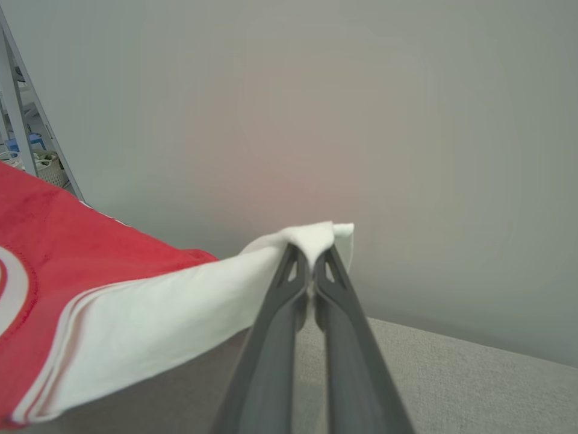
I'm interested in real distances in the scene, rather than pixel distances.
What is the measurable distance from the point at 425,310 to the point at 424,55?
15.14 inches

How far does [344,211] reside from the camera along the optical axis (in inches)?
18.31

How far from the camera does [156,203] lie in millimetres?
678

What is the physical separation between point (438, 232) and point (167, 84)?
1.594ft

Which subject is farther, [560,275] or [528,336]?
[528,336]

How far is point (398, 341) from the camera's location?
0.32 meters

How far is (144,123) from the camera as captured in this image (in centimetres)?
56.3

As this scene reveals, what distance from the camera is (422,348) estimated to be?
31.3cm

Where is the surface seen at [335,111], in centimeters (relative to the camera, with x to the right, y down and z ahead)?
(6.2, -14.0, 39.2)

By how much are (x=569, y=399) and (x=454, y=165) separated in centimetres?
26.7

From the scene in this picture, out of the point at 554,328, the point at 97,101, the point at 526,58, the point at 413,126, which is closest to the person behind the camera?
the point at 526,58

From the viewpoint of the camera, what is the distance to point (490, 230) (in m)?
0.38

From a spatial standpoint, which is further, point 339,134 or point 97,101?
point 97,101

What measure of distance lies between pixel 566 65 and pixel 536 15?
0.186 ft

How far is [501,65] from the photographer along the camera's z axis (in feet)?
0.96

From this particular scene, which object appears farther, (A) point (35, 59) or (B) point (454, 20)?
(A) point (35, 59)

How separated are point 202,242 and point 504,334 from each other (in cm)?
59.6

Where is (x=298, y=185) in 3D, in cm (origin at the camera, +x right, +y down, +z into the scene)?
(1.5, -5.0, 47.9)

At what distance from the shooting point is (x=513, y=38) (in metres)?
0.28

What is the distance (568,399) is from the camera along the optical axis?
0.26 m

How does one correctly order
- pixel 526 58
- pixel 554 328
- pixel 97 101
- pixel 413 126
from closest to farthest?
pixel 526 58 < pixel 413 126 < pixel 554 328 < pixel 97 101

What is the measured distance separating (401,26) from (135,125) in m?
0.50

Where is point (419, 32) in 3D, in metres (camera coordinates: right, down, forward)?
(0.141, -0.199, 0.309)
